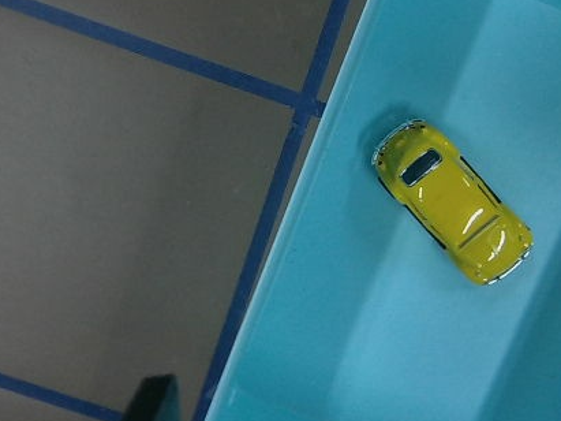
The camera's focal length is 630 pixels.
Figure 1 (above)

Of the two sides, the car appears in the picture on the right.
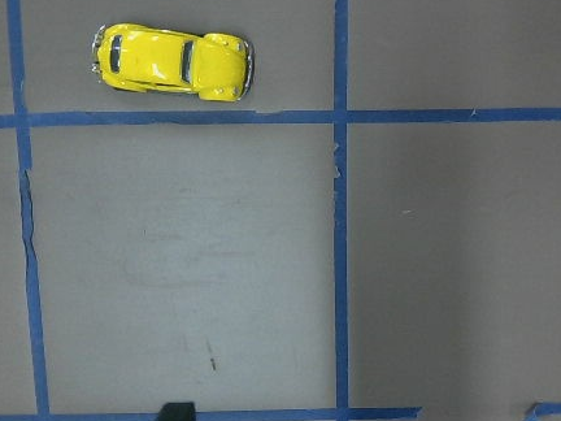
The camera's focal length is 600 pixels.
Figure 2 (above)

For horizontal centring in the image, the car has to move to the right.
